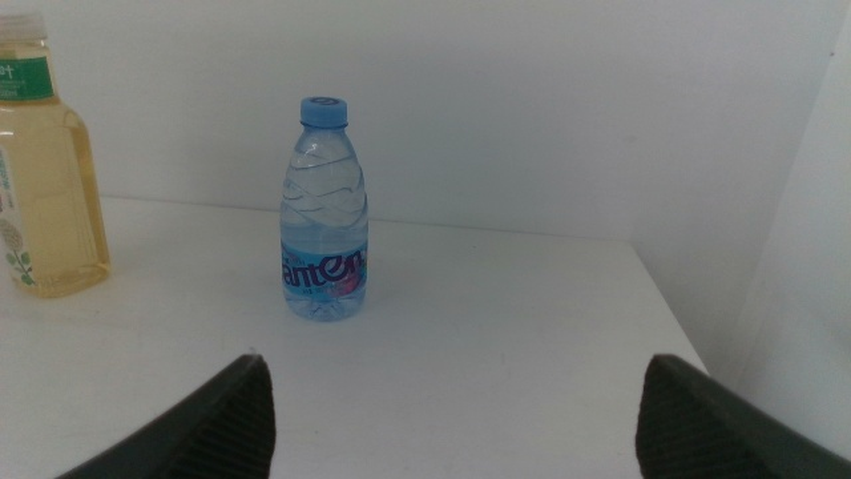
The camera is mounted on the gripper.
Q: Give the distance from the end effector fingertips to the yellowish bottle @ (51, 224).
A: It measures 42.5 cm.
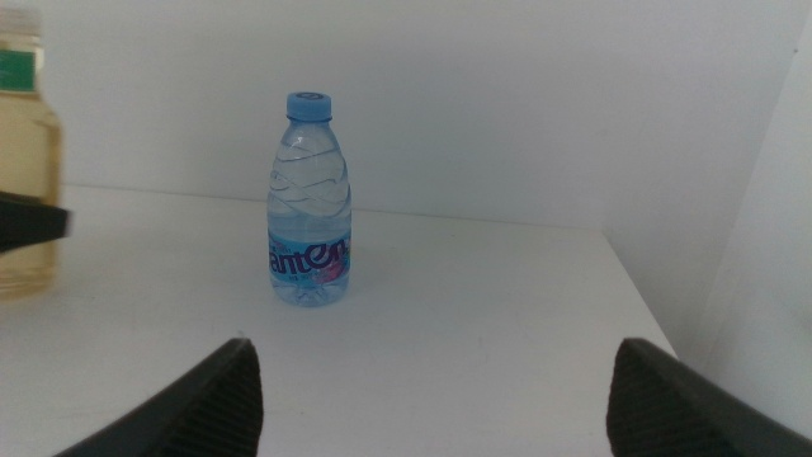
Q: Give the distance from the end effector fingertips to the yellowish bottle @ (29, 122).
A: It measures 41.3 cm.
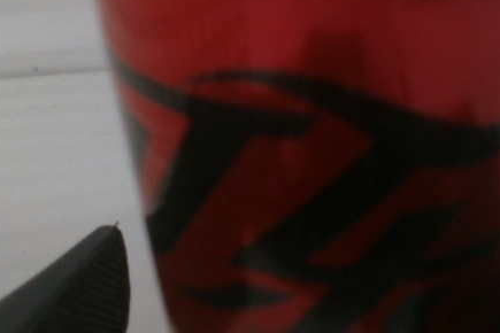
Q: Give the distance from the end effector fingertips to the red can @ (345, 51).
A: It measures 16.0 cm.
